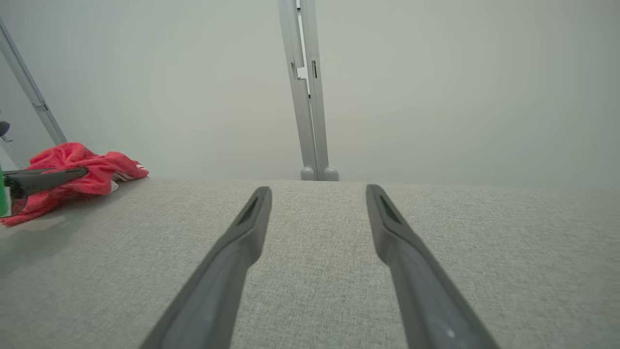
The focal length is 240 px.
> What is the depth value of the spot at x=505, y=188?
267 mm.
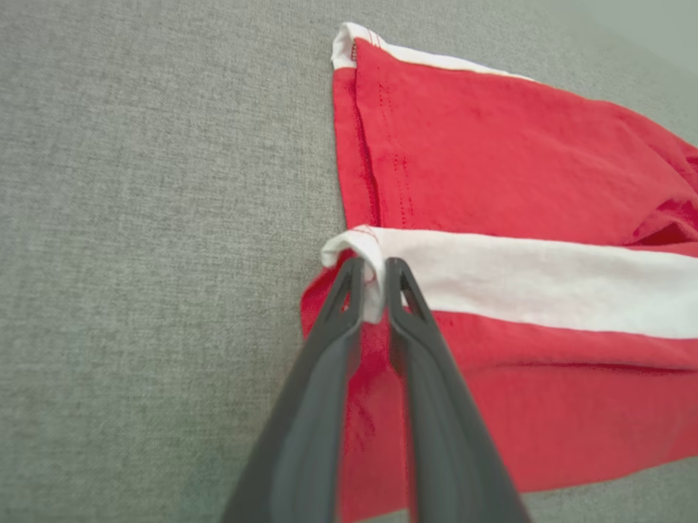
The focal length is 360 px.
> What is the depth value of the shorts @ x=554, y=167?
177 mm.
